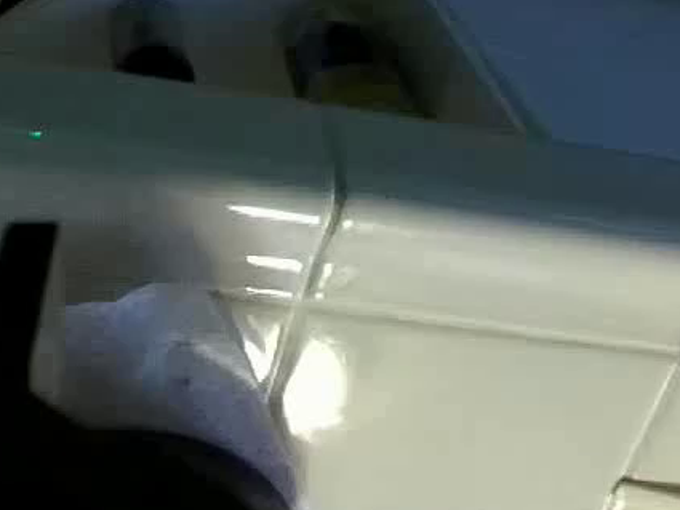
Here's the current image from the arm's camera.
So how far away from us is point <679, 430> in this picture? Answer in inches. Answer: 19.7
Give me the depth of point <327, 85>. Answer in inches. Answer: 24.6
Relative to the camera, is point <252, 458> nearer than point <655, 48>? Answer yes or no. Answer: yes
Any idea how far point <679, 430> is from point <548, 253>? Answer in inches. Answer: 4.4
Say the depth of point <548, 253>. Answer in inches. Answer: 17.1
